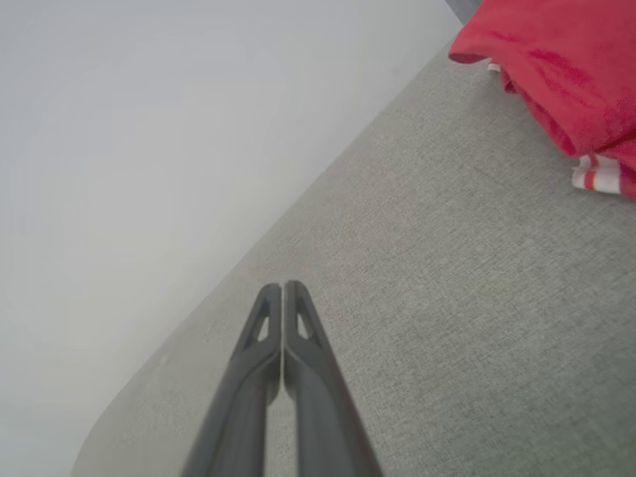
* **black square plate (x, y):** not found
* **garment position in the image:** (612, 64)
